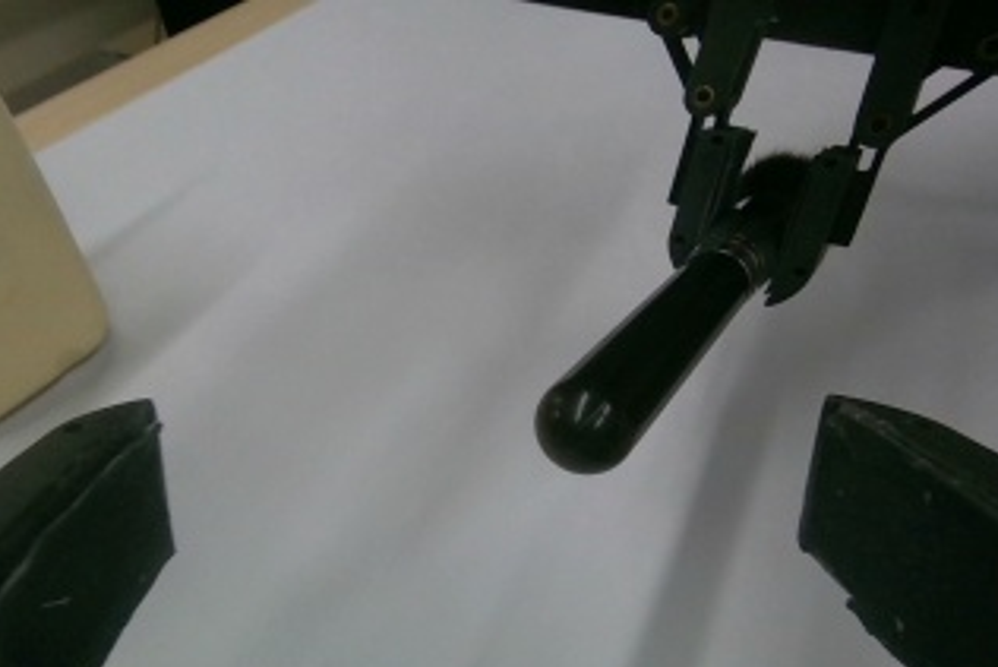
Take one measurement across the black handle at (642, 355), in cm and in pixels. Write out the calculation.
True span ~ 1.5 cm
Edge pixels: (616, 329), (674, 387)
Apparent span = sqrt((674 - 616)**2 + (387 - 329)**2) = 82 px
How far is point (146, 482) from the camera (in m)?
0.085
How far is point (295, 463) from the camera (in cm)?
24.9
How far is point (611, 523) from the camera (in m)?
0.227
